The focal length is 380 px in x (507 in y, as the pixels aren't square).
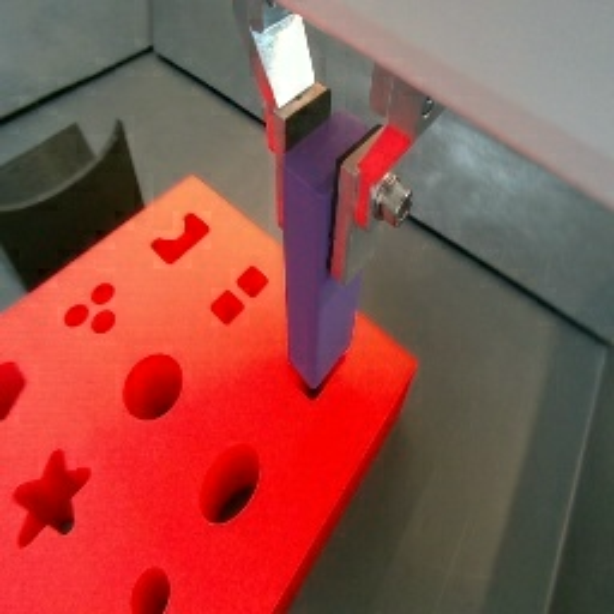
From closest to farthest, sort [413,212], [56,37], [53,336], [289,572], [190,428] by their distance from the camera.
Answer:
[289,572]
[190,428]
[53,336]
[413,212]
[56,37]

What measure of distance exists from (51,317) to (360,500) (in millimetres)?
225

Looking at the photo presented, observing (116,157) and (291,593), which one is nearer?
(291,593)

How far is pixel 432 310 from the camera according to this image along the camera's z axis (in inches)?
12.89

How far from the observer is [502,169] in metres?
0.345

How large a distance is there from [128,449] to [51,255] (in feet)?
0.613

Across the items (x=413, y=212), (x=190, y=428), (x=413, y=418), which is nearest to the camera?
(x=190, y=428)

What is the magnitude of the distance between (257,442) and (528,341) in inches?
9.54

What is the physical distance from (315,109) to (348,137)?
0.014m

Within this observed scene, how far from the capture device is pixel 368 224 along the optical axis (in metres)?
0.116

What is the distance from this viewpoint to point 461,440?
0.269 metres

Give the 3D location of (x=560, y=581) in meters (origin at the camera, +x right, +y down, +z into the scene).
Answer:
(0.157, 0.123, 0.225)

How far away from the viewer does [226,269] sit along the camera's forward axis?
276 mm

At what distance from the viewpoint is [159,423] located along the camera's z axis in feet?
0.707

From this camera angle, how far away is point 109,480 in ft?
0.651

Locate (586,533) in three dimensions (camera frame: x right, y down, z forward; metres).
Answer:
(0.176, 0.103, 0.229)

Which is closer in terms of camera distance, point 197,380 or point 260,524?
point 260,524

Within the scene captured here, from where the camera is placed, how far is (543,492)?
0.828 ft

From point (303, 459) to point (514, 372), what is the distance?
0.194 m

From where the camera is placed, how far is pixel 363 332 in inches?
9.96

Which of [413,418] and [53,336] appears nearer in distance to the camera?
[53,336]

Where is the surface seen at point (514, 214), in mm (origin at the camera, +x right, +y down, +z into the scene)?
(197, -65, 342)

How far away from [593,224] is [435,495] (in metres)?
0.227
